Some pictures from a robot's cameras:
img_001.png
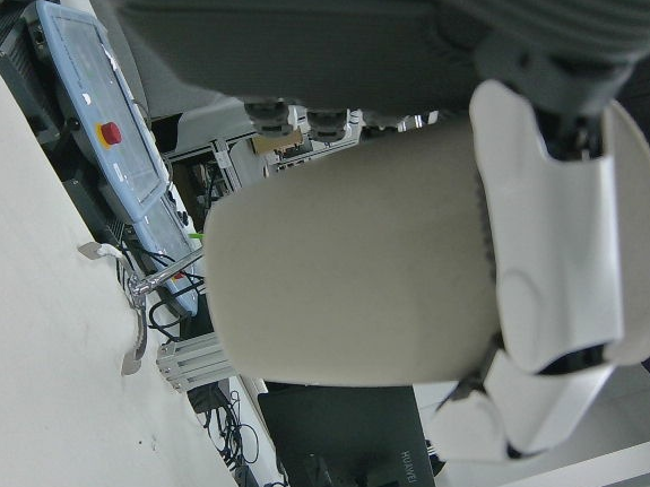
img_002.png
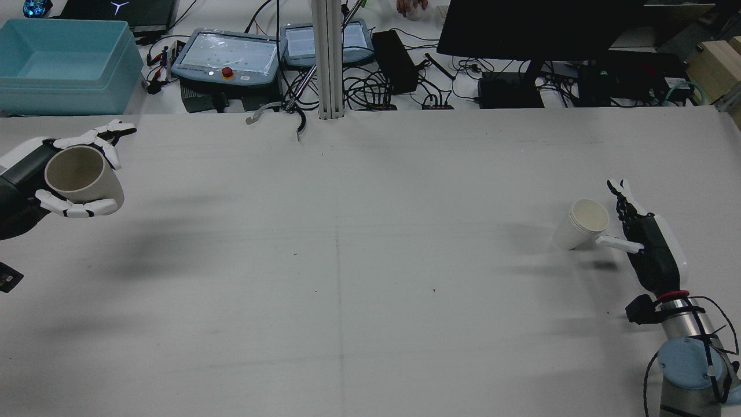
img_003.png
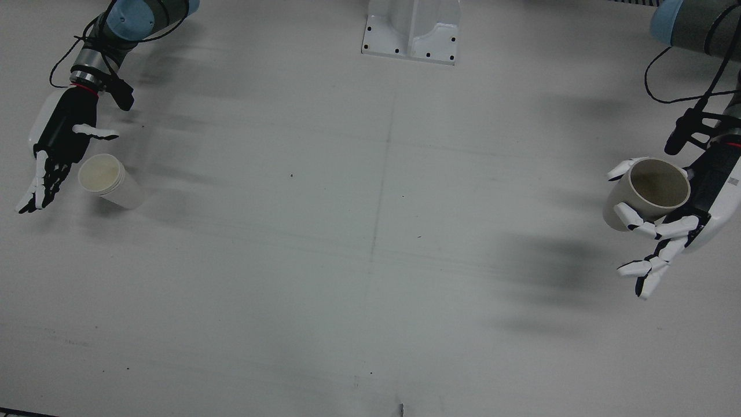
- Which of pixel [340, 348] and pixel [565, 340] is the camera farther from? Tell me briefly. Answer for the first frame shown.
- Pixel [340, 348], it's more distant.
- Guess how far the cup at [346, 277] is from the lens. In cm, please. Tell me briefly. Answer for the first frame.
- Somewhere near 10.8 centimetres.
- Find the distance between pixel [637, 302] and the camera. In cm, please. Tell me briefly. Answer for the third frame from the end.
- 9.4 centimetres from the camera.
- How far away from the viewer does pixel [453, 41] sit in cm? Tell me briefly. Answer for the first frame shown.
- About 8.2 centimetres from the camera.
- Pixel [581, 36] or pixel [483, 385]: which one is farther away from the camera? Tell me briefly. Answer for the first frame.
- Pixel [483, 385] is more distant.
